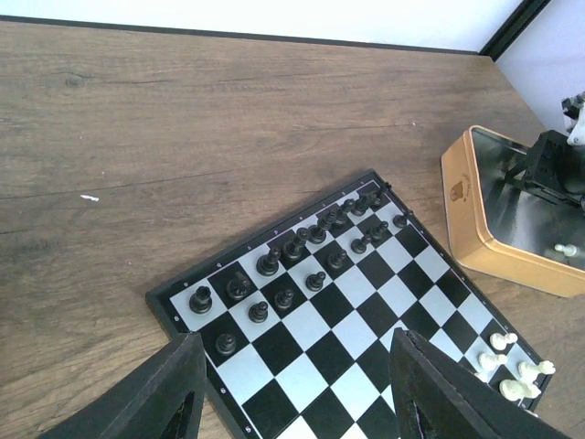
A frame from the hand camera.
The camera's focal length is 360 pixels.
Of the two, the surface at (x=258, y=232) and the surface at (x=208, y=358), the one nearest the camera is the surface at (x=208, y=358).
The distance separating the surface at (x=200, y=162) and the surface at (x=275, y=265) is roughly 0.14m.
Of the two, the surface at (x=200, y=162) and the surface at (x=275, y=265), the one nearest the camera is the surface at (x=275, y=265).
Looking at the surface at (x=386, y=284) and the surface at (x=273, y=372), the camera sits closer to the surface at (x=273, y=372).
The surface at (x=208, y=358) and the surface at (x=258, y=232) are 0.12m apart.
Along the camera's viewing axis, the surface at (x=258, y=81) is 0.46m out.
